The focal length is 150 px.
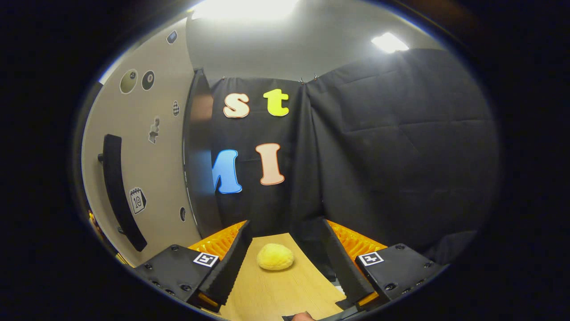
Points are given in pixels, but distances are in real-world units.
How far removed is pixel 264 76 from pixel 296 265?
4.929 ft

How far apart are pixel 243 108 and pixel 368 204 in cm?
104.1

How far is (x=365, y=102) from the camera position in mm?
628

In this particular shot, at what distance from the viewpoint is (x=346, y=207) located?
74.6cm

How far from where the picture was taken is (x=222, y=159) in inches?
31.91

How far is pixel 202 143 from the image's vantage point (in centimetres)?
48.0

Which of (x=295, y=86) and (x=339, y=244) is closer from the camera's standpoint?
(x=339, y=244)

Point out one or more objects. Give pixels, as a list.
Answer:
- wooden table (285, 290)
- door (142, 178)

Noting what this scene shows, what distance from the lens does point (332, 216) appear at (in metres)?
0.814

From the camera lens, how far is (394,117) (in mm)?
510

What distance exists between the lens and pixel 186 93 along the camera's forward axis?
0.306 m

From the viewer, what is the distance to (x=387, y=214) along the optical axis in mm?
548

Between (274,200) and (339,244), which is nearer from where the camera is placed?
(339,244)

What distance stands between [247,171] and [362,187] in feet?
2.246

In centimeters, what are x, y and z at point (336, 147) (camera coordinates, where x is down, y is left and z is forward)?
(-11.0, -30.5, 81.4)

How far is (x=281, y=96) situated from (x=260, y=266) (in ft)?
4.084

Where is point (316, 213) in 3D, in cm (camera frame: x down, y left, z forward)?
(40.3, -22.0, 93.8)
